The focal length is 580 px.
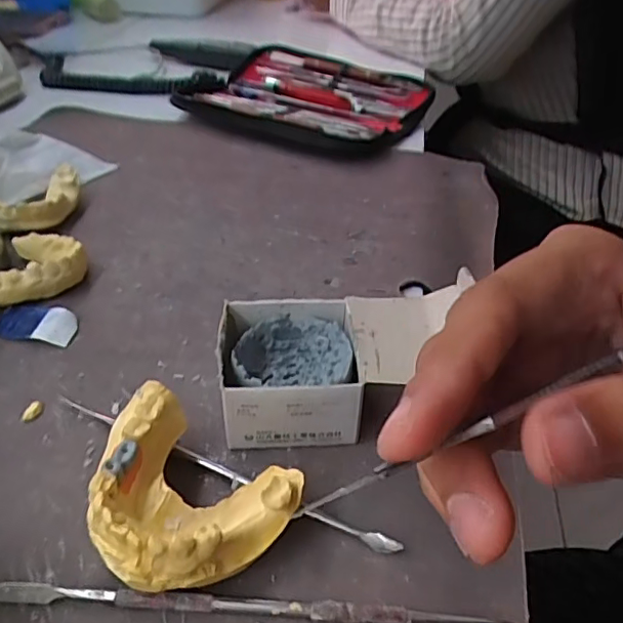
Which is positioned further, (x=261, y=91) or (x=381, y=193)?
(x=261, y=91)

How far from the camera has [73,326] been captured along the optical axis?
286 mm

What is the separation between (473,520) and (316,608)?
9.5 centimetres

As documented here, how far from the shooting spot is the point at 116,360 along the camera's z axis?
0.273 meters

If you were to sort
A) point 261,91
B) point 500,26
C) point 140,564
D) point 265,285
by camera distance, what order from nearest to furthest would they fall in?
point 140,564
point 265,285
point 261,91
point 500,26

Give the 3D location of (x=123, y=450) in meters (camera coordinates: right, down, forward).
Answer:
(-0.064, 0.047, 0.196)

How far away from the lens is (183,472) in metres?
0.225

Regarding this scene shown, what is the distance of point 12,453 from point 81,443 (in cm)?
2.6

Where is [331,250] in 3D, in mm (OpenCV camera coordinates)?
(12, -37, 352)

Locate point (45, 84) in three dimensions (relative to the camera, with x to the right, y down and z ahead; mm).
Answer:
(-257, -219, 556)

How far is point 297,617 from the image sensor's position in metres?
0.183

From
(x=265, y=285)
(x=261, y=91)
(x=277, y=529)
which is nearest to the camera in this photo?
(x=277, y=529)

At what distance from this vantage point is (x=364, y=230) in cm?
36.7

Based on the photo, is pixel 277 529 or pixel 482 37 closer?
pixel 277 529

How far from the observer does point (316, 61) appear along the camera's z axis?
0.566m

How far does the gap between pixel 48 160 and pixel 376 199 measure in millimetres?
230

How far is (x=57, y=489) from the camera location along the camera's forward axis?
218mm

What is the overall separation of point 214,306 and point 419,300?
11.1cm

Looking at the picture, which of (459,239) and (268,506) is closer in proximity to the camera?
(268,506)

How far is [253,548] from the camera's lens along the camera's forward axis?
189 millimetres

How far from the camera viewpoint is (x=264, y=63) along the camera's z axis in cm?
57.2

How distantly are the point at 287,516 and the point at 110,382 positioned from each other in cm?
11.3

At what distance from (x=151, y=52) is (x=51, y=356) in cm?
44.9
